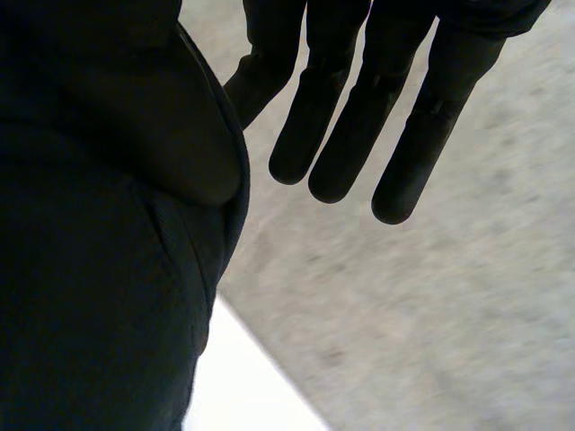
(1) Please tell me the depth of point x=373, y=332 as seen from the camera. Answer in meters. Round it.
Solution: 0.48
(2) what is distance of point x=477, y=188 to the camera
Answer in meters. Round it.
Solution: 0.46
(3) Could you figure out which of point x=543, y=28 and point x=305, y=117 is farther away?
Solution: point x=543, y=28
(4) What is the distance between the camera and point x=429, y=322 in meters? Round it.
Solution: 0.46
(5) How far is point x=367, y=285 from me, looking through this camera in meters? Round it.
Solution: 0.49
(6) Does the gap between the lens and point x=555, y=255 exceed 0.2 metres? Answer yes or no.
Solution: Yes
